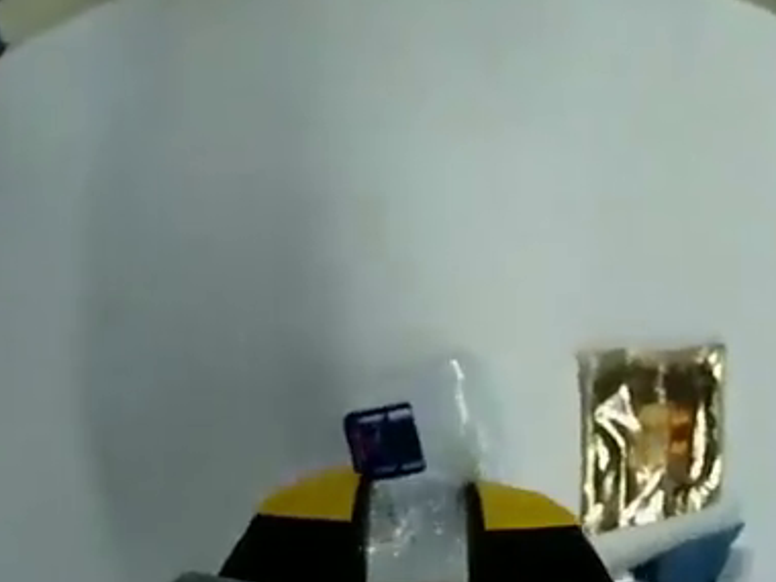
If the robot grabbed at the view's centre and missed the gold foil sachet at (652, 429), which way should the next attempt move, right or left?
Right

To group a napkin with the gold foil sachet at (652, 429), which side of the photo, left or right, should it be placed on?
Right

